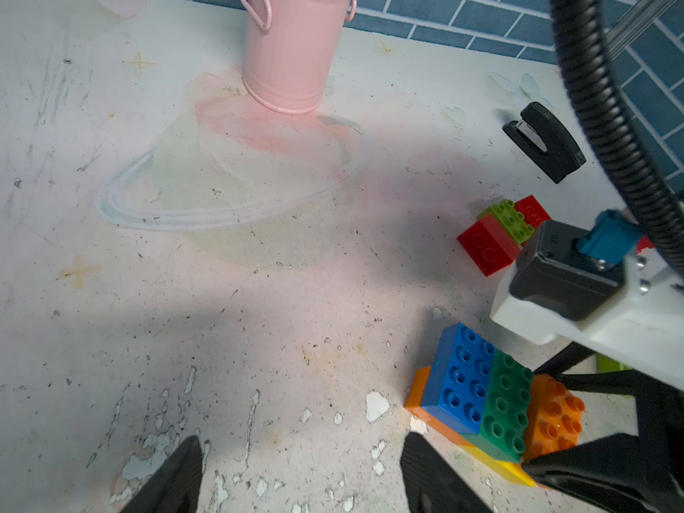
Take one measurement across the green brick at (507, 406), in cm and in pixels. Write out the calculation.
True span ≈ 6.3 cm
Edge pixels: (488, 454), (524, 367)
Span in the image = √((524 - 488)² + (454 - 367)²) = 94 px
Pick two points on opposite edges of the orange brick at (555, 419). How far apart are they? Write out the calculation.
True span ≈ 3.4 cm
Edge pixels: (528, 416), (580, 423)
Span in the image = √((580 - 528)² + (423 - 416)²) = 52 px
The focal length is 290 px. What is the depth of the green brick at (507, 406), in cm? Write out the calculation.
Depth = focal length · true span / span in the image = 290 · 6.3 / 94 = 19.4 cm
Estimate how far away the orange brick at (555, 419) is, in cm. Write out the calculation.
Depth = focal length · true span / span in the image = 290 · 3.4 / 52 = 19.0 cm
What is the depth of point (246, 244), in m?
0.242
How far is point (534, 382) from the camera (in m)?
0.206
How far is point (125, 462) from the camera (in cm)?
17.0
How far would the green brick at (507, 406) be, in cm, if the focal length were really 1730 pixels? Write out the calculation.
Depth = focal length · true span / span in the image = 1730 · 6.3 / 94 = 115.9 cm
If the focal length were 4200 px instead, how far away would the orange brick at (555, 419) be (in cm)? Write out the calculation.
Depth = focal length · true span / span in the image = 4200 · 3.4 / 52 = 274.6 cm
